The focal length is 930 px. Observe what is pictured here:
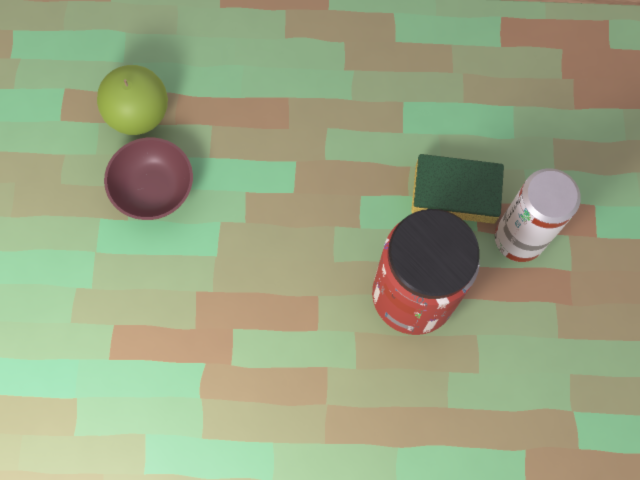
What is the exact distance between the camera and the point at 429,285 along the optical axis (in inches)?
31.21

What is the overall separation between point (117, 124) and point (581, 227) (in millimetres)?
492

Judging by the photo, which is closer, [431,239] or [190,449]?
[431,239]

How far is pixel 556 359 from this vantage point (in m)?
0.931

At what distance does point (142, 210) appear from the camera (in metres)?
0.962

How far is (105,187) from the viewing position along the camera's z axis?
94.6 cm

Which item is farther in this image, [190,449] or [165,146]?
[165,146]

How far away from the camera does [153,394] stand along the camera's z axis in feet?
2.994

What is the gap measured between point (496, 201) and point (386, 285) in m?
0.185

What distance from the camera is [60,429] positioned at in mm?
901

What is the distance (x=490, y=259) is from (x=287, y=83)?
29.0cm

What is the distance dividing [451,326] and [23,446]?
43.4cm

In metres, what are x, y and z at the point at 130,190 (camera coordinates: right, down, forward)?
(-0.198, -0.052, 0.972)

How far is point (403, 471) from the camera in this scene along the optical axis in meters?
0.896

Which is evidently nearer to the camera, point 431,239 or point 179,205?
point 431,239

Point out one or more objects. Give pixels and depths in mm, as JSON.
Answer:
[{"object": "can", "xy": [537, 214], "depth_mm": 837}, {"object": "sponge", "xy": [459, 187], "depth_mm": 955}]

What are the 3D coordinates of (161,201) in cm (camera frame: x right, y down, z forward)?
(-16.5, -4.0, 96.9)

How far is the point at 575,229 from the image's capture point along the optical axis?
973 millimetres
